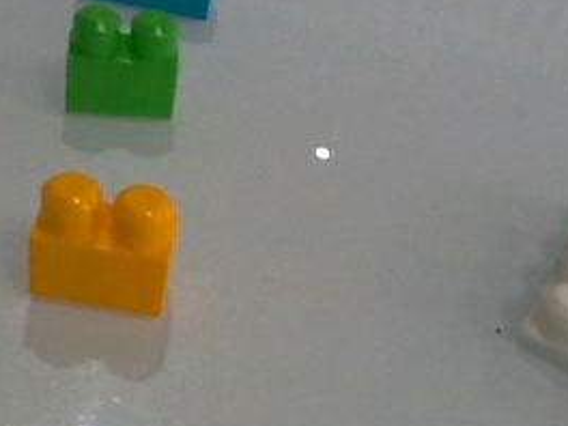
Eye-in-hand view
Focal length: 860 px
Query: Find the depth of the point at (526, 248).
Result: 48.7 centimetres
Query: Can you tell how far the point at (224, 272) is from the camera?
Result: 42.6 centimetres
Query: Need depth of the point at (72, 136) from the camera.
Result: 48.5 centimetres
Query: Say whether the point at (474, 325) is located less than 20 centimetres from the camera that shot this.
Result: No
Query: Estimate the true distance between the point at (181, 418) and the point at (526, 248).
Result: 22.6 centimetres
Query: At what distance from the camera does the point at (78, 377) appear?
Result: 36.1 centimetres
